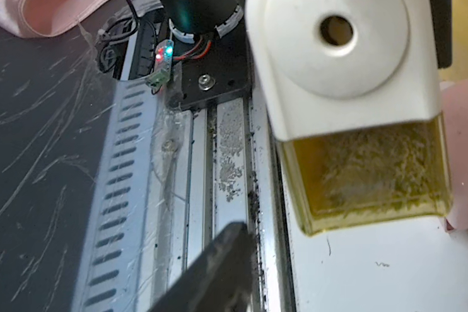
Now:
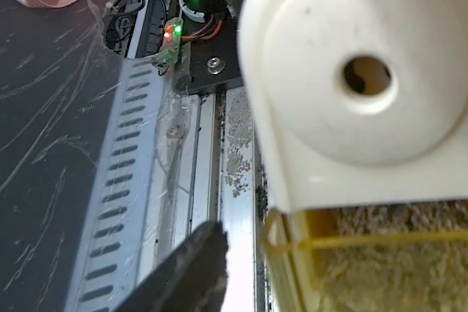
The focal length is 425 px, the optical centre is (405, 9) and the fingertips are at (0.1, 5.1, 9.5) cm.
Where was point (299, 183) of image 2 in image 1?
[293, 116]
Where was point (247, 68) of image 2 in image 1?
[252, 30]
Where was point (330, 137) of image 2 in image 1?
[314, 76]
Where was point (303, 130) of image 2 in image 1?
[294, 73]
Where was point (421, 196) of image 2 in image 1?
[382, 120]
